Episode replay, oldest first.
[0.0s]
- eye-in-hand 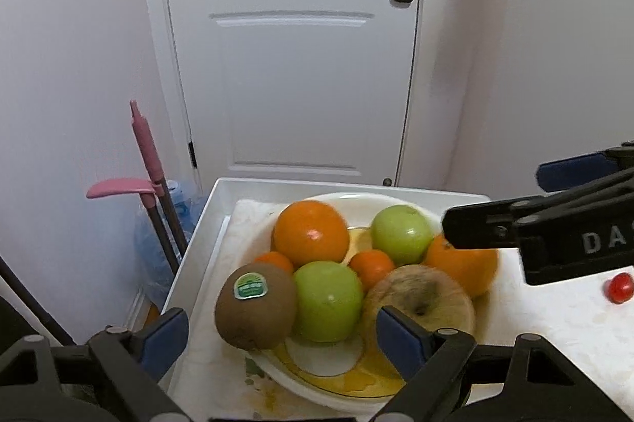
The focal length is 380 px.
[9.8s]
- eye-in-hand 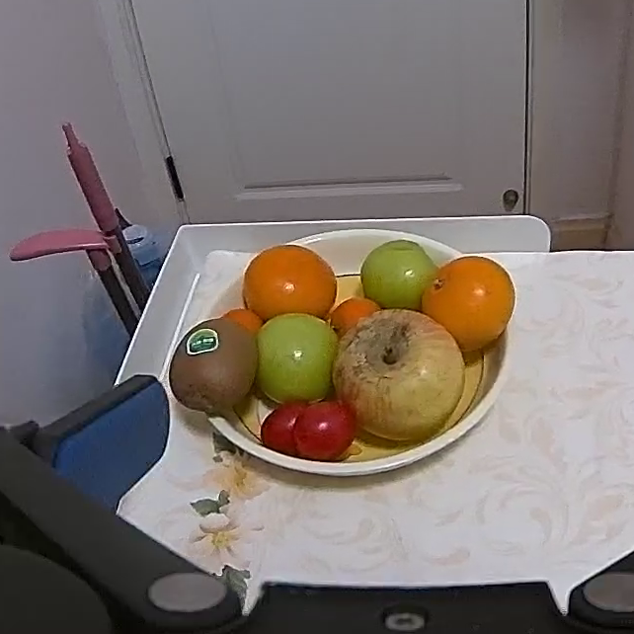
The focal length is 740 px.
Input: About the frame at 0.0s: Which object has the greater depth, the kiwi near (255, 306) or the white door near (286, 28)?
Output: The white door is more distant.
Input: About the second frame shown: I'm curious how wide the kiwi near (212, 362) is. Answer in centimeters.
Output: Something like 4.6 centimeters.
